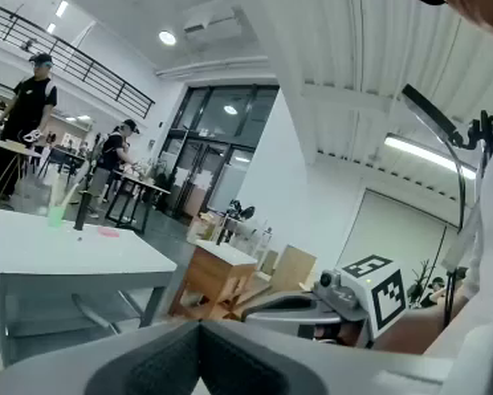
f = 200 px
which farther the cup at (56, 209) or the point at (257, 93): The point at (257, 93).
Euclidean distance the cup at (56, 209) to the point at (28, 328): 0.5m.
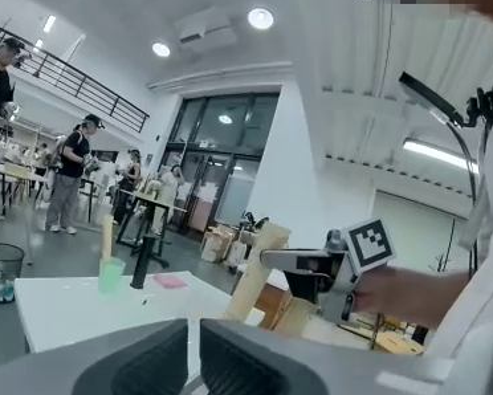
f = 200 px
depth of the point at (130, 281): 0.5m.
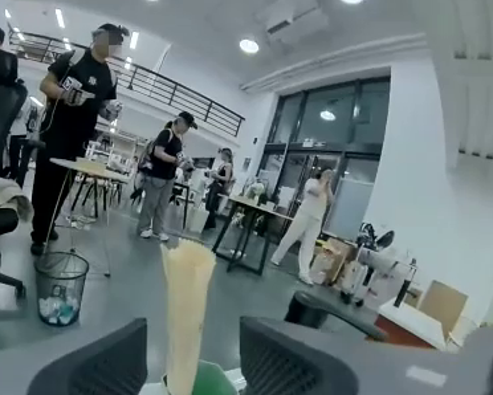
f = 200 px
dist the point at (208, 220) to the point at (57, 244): 2.5m.
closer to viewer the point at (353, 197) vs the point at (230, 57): The point at (353, 197).
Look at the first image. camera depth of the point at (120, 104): 5.3m.
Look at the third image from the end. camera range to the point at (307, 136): 3.2m.
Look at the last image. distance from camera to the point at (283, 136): 5.7m.
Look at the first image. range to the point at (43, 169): 2.9m.
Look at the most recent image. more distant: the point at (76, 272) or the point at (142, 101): The point at (142, 101).
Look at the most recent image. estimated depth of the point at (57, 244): 1.0m.
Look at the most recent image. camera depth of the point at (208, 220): 3.5m.
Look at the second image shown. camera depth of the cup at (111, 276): 0.4m.
